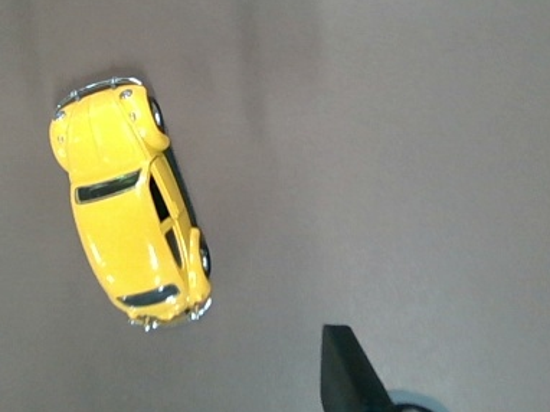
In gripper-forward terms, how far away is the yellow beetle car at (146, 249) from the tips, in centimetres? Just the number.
6.1

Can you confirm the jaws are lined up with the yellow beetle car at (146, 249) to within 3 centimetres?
Yes

